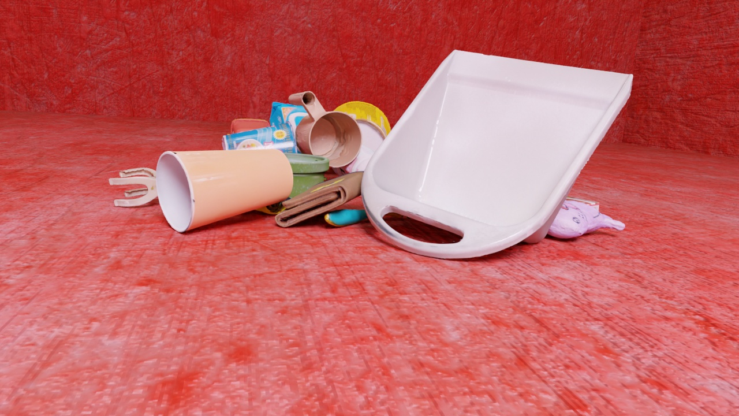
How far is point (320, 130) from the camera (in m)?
0.785
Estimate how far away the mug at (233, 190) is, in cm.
54.5
